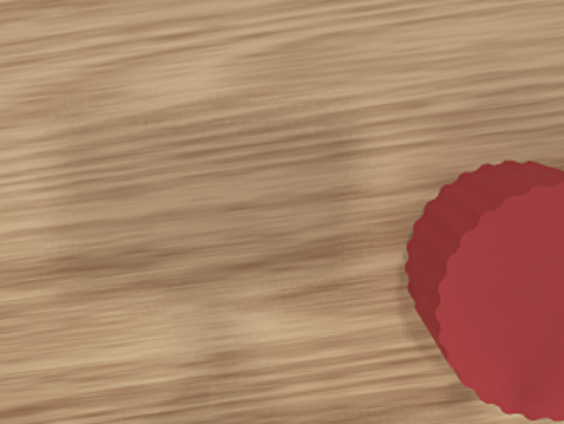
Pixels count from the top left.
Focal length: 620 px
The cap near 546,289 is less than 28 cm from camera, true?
yes

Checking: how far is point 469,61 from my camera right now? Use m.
About 0.144 m.

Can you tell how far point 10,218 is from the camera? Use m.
Roughly 0.151 m from the viewpoint.

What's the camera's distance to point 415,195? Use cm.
I'd say 15.1 cm.

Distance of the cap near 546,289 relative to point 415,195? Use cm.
I'd say 3.8 cm.

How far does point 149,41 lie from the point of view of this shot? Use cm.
14.2 cm from the camera.

